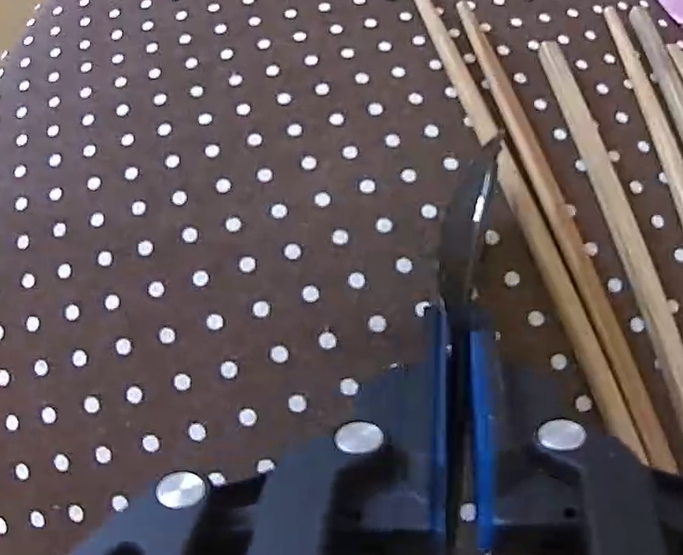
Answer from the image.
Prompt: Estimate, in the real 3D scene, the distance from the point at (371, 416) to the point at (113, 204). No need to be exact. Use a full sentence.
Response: In the real scene, the point at (371, 416) and the point at (113, 204) are separated by 4 inches, point to point.

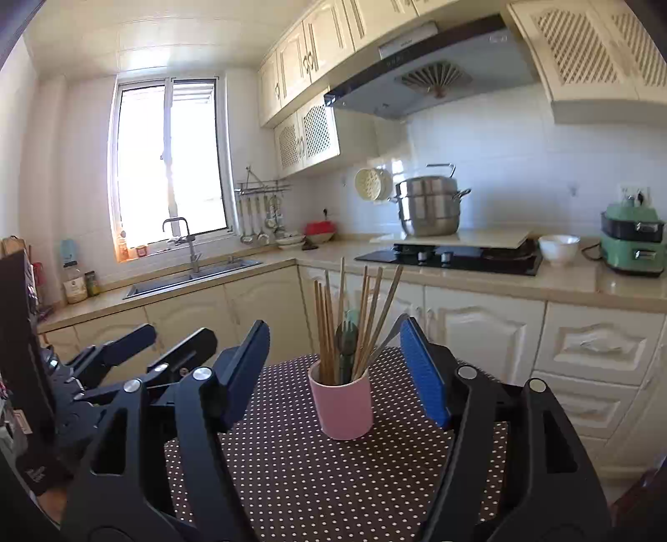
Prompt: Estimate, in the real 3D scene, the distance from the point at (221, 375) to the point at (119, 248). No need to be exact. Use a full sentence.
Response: In the real scene, the point at (221, 375) and the point at (119, 248) are separated by 70 inches, point to point.

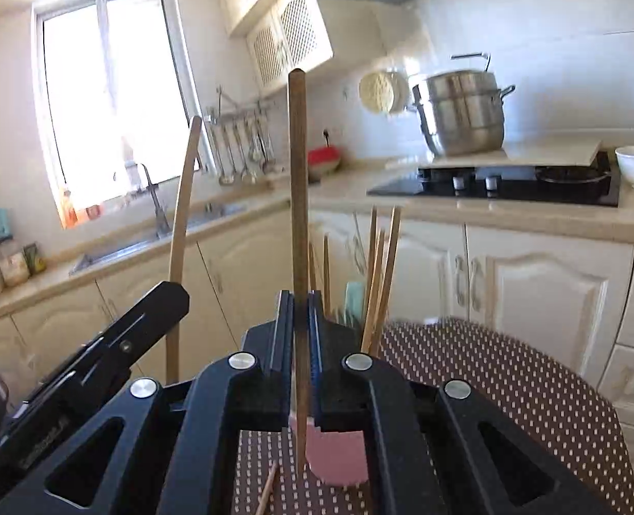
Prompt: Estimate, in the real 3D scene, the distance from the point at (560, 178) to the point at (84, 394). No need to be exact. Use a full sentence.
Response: In the real scene, the point at (560, 178) and the point at (84, 394) are separated by 34 inches, point to point.

